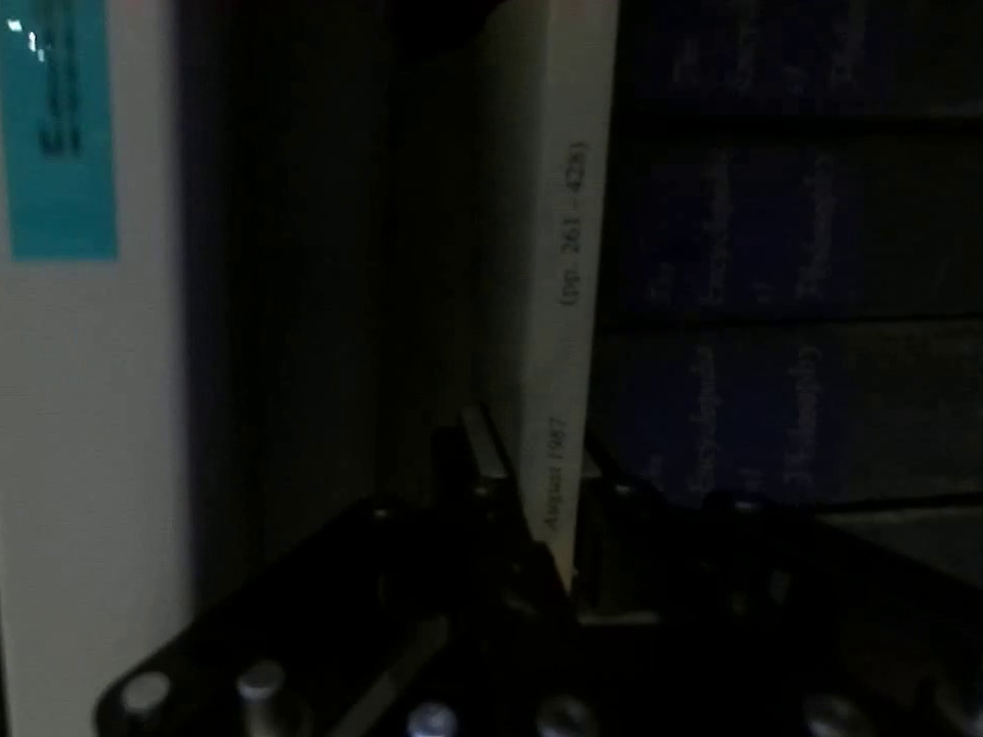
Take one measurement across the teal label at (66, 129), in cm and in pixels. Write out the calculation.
True size ≈ 1.2 cm
Edge pixels: (1, 132), (111, 127)
Apparent size = √((111 − 1)² + (132 − 127)²) = 110 px
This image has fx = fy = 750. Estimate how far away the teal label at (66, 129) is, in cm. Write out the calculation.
Distance = focal length × true size / apparent size = 750 × 1.2 / 110 = 8.2 cm
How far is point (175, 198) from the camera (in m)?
0.086
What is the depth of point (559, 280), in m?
0.120
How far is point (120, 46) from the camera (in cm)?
8.3
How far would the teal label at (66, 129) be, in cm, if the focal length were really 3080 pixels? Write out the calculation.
Distance = focal length × true size / apparent size = 3080 × 1.2 / 110 = 33.6 cm
